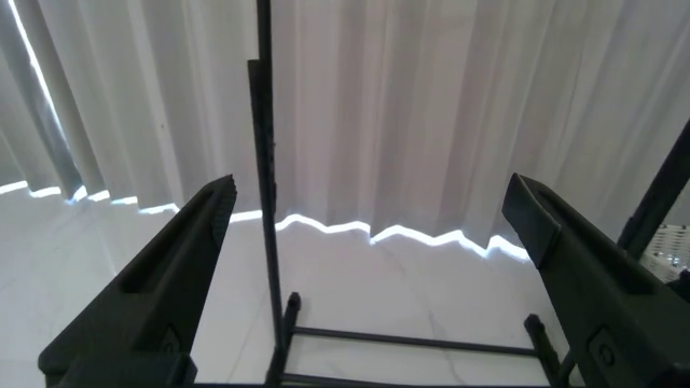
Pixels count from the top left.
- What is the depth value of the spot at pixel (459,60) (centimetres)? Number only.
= 107.4
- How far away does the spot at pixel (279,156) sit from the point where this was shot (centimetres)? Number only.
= 129.8
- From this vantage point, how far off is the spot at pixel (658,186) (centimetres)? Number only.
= 61.3
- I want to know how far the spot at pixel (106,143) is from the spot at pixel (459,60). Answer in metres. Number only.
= 1.343
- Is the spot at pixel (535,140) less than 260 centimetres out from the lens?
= yes
